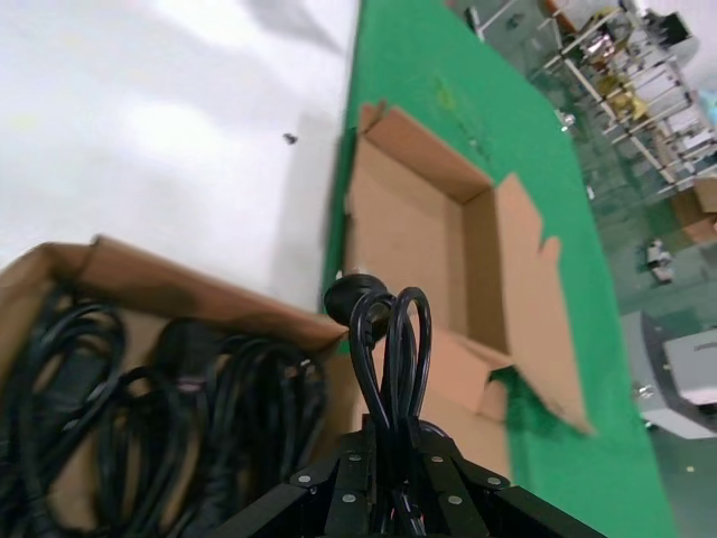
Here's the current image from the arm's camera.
Operator: How far back from the lens is point (467, 437), in cm? Tell me briefly.
Robot: From the lens, point (467, 437) is about 41.9 cm away.
Operator: How far away from the viewer does point (528, 151) sit, in cm? Tell me briefly.
Robot: Point (528, 151) sits 80.9 cm from the camera.
Operator: From the camera's viewpoint, is point (280, 377) closer in than point (187, 43)? True or false?
Robot: True.
Operator: Which object lies further away from the lens, point (160, 423) or point (611, 27)? Tell me briefly.
Robot: Measured from the camera, the farther of point (160, 423) and point (611, 27) is point (611, 27).
